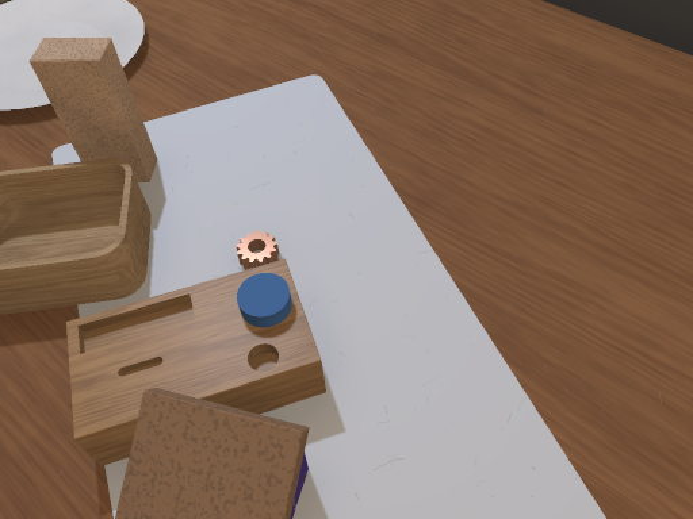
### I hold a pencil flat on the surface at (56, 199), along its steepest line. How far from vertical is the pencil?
About 0 degrees.

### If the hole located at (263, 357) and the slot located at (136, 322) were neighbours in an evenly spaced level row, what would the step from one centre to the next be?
About 0.101 m.

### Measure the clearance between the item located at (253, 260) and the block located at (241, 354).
About 0.032 m.

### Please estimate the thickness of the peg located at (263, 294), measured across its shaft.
About 0.039 m.

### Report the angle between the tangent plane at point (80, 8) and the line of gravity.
About 75 degrees.

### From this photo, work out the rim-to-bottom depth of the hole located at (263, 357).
About 0.013 m.

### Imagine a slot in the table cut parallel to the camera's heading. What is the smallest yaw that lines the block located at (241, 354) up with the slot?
About 74 degrees.

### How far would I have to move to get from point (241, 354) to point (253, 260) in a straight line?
About 0.118 m.

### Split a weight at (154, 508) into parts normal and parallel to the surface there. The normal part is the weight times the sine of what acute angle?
About 57 degrees.

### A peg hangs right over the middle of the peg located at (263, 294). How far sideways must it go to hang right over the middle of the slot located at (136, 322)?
About 0.096 m.

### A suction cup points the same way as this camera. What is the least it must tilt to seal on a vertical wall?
About 52 degrees.

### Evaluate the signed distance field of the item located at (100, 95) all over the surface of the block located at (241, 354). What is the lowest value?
About 0.180 m.

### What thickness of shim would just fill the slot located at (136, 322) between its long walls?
About 0.025 m.

